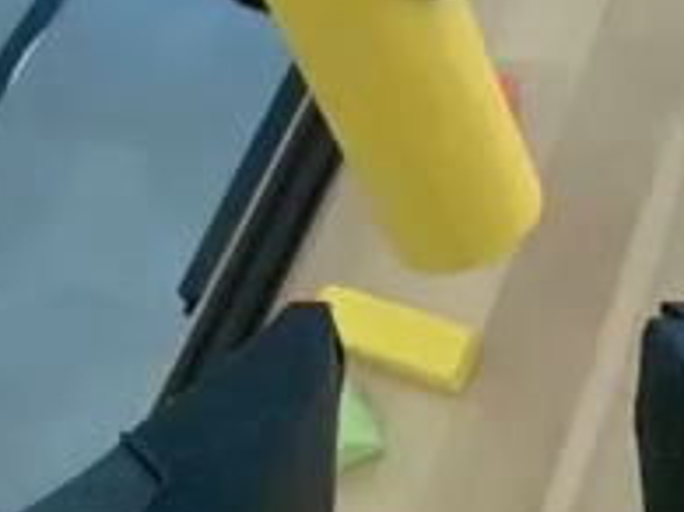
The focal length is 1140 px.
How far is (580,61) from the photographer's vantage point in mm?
532

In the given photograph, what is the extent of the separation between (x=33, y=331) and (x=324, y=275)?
4.014 ft

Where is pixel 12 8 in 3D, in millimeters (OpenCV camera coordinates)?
(-611, -462, 2105)

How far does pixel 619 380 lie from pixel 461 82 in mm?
288

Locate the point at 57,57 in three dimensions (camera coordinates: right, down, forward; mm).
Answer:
(-494, -349, 1982)

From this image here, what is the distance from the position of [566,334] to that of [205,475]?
1.319ft

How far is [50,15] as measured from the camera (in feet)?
6.757

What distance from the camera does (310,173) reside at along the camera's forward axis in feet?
1.766

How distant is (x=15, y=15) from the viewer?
209.4 cm

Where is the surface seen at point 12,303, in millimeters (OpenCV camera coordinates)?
(-484, 66, 1703)

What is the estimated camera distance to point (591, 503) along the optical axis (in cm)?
42.4

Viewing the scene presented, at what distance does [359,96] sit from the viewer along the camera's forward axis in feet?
0.593

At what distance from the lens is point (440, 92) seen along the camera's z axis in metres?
0.179

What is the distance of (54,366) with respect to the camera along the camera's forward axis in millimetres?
1612

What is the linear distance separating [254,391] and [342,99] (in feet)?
0.339

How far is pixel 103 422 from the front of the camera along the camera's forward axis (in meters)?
1.528
